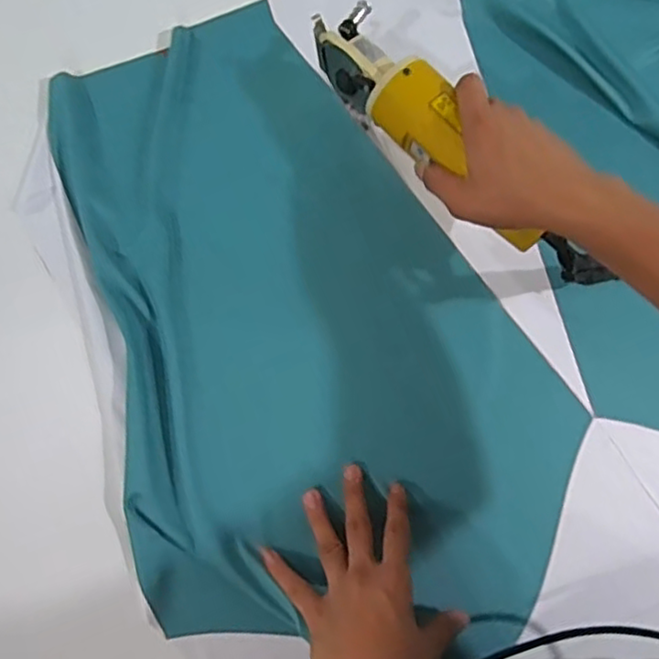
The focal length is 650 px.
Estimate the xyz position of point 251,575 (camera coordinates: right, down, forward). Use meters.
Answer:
(-0.060, 0.188, 0.506)

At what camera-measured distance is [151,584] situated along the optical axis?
50.0 cm

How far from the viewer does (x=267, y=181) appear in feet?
1.862

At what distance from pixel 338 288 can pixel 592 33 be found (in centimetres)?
34.3

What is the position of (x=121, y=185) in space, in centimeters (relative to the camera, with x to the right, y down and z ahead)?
(-17.8, -12.3, 54.7)

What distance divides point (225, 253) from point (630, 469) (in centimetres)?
38.4

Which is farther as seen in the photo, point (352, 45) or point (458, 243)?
point (458, 243)

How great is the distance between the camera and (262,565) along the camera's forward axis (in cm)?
51.0

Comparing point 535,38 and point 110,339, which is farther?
point 535,38

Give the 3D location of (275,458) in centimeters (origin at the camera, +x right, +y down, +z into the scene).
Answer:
(-4.4, 10.4, 53.1)

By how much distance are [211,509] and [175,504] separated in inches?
1.13

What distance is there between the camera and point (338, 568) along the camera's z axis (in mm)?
478

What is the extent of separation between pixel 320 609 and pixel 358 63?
413 millimetres

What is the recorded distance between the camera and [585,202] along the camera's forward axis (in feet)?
1.373

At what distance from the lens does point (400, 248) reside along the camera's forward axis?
1.862 feet

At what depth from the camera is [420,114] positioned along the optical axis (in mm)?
493

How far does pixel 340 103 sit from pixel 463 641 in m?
0.453

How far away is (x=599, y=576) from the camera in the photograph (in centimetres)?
54.7

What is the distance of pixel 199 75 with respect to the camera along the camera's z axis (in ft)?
1.887

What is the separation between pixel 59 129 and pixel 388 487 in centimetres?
41.1
